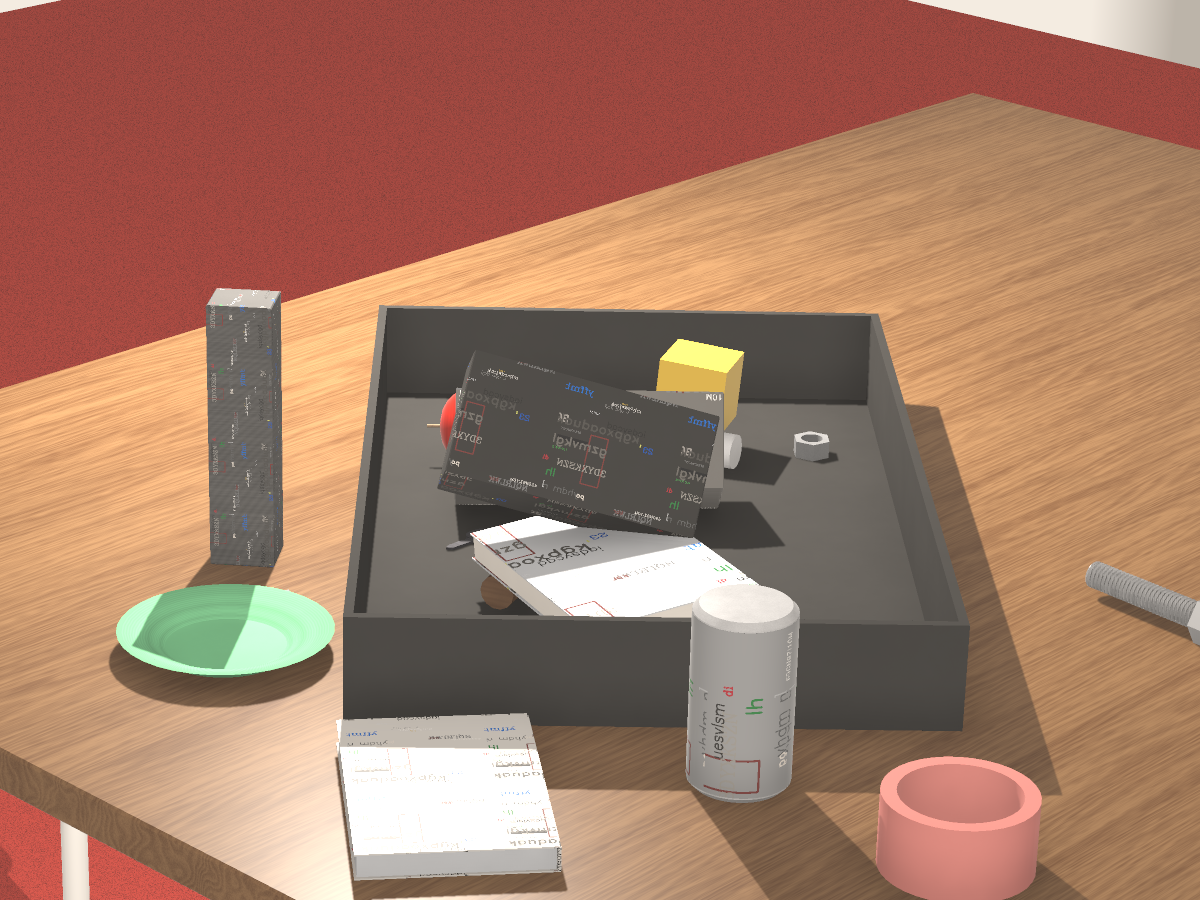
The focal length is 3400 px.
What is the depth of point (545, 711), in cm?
218.5
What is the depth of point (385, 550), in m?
2.44
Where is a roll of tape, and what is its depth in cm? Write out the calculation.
Location: (958, 829)
Edge pixels: (878, 824), (1038, 834)
Size in the image = sqrt((1038 - 878)**2 + (834 - 824)**2) = 160 px
Real size ~ 9.3 cm
Depth = focal length * real size / size in the image = 3400 * 9.3 / 160 = 197.6 cm
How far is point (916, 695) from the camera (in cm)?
218.7
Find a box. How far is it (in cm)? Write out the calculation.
Location: (577, 450)
Edge pixels: (454, 418), (704, 486)
Size in the image = sqrt((704 - 454)**2 + (486 - 418)**2) = 259 px
Real size ~ 17.9 cm
Depth = focal length * real size / size in the image = 3400 * 17.9 / 259 = 235.0 cm
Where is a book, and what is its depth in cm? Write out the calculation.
Location: (445, 797)
Edge pixels: (344, 800), (547, 791)
Size in the image = sqrt((547 - 344)**2 + (800 - 791)**2) = 203 px
Real size ~ 12.3 cm
Depth = focal length * real size / size in the image = 3400 * 12.3 / 203 = 206.0 cm
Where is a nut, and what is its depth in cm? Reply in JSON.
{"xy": [811, 446], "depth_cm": 261.6}
